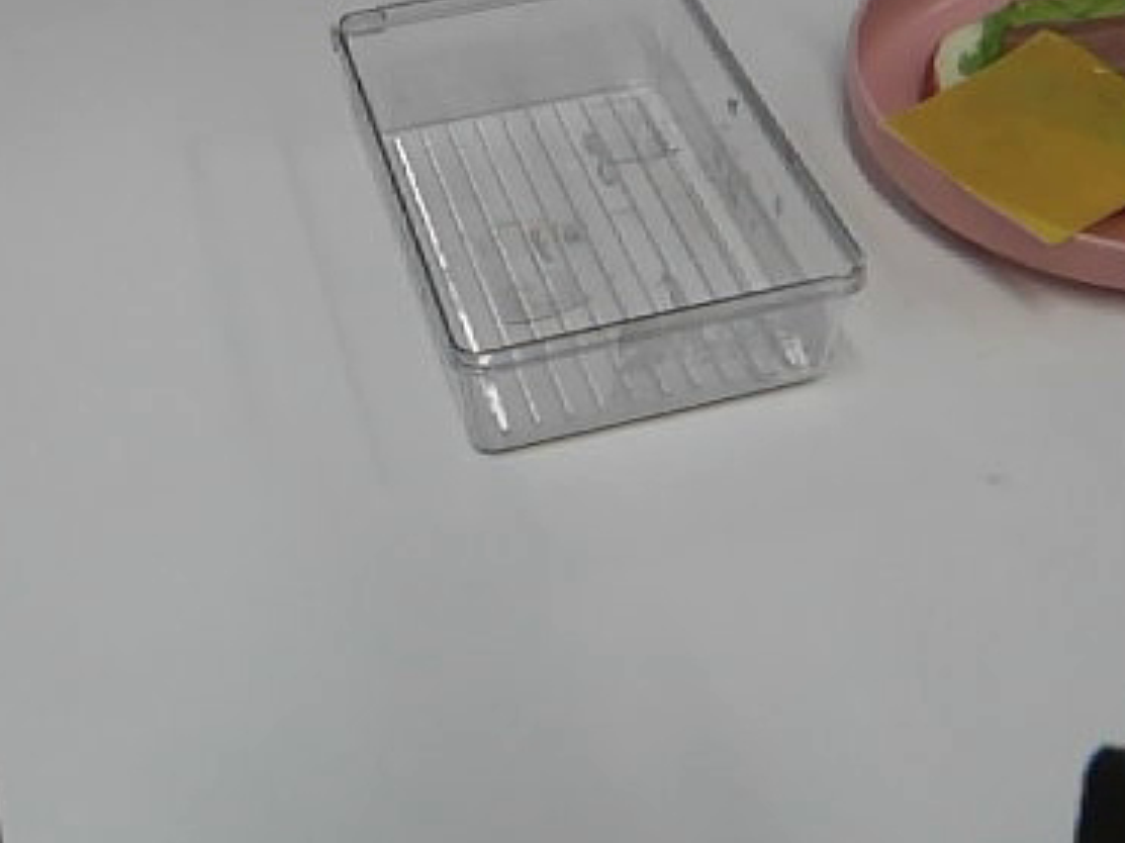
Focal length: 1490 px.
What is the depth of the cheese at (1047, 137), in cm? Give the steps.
True size ≈ 6.6 cm
Opposite edges: (996, 208), (1102, 63)
Size in pixels = √((1102 − 996)² + (208 − 63)²) = 180 px
Distance = focal length × true size / size in pixels = 1490 × 6.6 / 180 = 54.6 cm
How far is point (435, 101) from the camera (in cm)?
58.4
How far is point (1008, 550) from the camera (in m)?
0.448
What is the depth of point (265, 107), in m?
0.597
